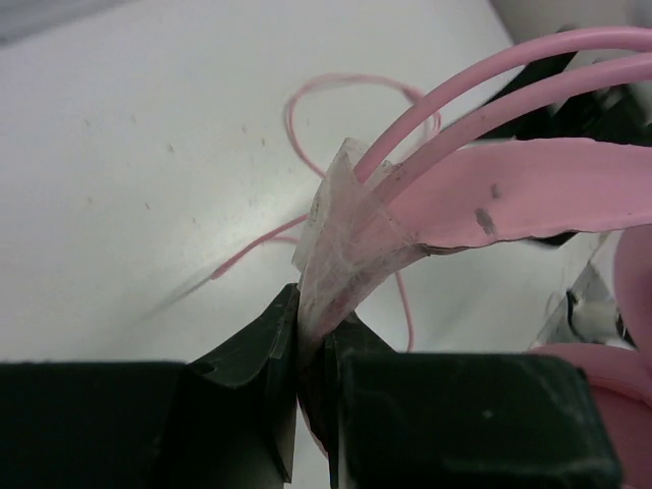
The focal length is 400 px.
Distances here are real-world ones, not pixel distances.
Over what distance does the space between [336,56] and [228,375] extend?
1.802ft

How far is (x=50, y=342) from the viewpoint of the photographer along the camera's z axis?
36.8 centimetres

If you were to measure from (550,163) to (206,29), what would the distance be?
1.566 feet

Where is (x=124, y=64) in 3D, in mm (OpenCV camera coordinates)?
(-220, -200, 425)

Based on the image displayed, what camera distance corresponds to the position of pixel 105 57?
41.7 centimetres

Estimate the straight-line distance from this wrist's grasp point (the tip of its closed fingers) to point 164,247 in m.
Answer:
0.320

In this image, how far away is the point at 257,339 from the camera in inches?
3.67

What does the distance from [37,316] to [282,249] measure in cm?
25.1

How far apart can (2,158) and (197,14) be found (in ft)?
0.858

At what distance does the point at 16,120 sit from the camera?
378 mm

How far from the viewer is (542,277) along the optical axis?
661 mm

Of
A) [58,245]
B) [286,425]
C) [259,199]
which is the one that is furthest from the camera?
[259,199]

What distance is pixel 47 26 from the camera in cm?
39.9

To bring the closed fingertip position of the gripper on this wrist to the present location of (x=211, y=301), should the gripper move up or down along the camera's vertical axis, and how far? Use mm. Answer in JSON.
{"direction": "down", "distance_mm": 39}

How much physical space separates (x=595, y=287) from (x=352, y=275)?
0.734 metres

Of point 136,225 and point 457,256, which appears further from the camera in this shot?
point 457,256

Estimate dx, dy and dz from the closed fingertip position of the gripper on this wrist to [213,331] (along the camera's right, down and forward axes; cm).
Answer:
(-11.9, 7.2, 28.2)

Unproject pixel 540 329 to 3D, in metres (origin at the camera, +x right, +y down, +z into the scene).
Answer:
(0.345, 0.130, 0.643)

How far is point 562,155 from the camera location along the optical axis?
0.107m

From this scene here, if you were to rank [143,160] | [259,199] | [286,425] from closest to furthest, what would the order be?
[286,425], [143,160], [259,199]

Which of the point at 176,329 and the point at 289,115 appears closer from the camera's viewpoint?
the point at 176,329

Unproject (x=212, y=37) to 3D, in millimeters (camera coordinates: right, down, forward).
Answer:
(-138, -253, 469)

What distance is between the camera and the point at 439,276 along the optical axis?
1.870 ft

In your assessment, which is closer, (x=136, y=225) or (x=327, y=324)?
(x=327, y=324)

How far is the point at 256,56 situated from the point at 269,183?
16.1cm

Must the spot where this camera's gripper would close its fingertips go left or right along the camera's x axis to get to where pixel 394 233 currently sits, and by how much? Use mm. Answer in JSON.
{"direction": "right", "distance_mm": 23}

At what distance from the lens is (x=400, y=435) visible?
30 mm
